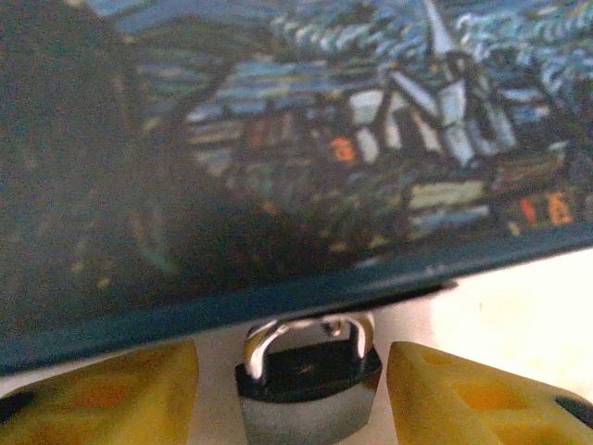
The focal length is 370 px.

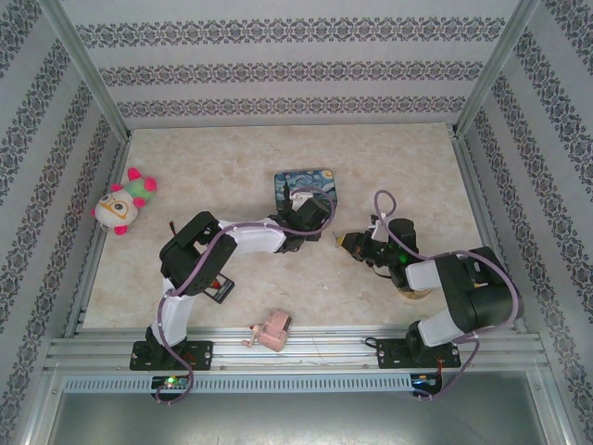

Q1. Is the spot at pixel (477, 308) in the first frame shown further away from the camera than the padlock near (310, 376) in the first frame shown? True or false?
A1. true

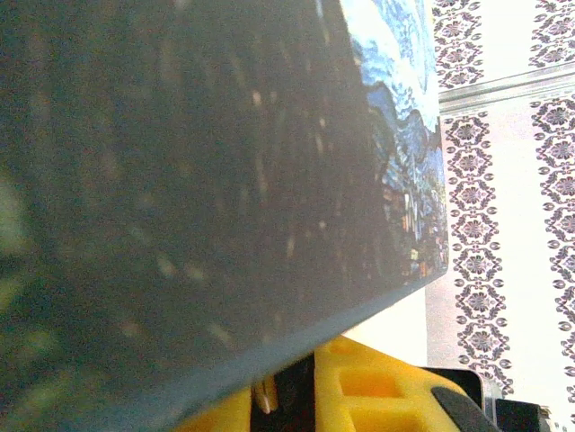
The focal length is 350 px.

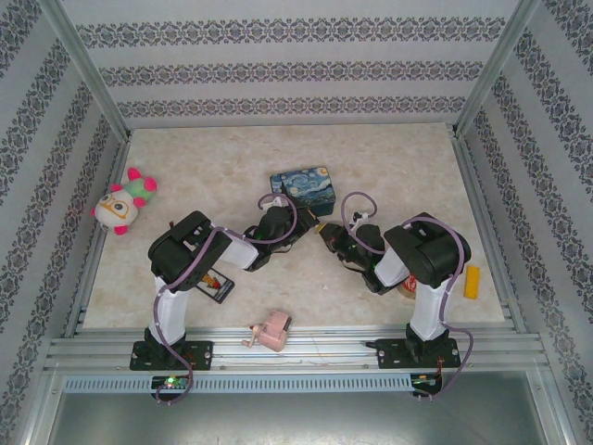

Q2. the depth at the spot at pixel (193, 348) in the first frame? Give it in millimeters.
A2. 89

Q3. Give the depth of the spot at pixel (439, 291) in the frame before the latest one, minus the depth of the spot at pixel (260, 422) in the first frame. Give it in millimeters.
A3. 511

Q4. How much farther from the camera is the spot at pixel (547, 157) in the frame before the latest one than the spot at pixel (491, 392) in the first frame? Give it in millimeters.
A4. 491

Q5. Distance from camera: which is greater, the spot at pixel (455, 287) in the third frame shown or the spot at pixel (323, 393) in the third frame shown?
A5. spot at pixel (455, 287) in the third frame shown

